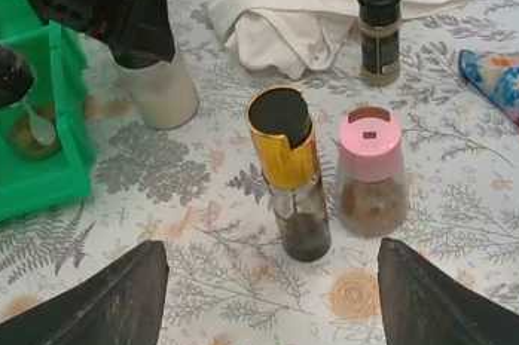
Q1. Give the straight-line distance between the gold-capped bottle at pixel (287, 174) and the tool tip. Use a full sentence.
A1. The gap from the gripper tips to the gold-capped bottle at pixel (287, 174) is around 24.2 centimetres.

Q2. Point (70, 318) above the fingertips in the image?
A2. No.

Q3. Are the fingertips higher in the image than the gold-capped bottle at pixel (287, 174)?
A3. No.

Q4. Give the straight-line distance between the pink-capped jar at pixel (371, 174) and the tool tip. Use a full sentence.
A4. The gap from the gripper tips to the pink-capped jar at pixel (371, 174) is around 29.4 centimetres.

